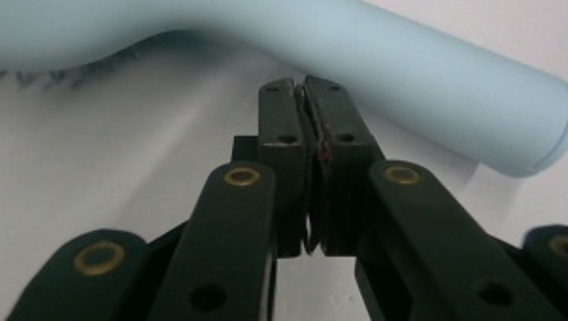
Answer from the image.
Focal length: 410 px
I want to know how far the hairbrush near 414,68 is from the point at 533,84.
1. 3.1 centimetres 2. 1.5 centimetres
1.
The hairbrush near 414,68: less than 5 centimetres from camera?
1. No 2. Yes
1.
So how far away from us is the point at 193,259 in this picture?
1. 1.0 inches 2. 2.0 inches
2.
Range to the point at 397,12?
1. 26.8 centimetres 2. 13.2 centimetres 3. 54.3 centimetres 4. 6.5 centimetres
2.
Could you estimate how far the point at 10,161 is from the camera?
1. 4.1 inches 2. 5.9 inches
1.
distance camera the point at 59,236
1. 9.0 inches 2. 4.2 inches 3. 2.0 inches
2.
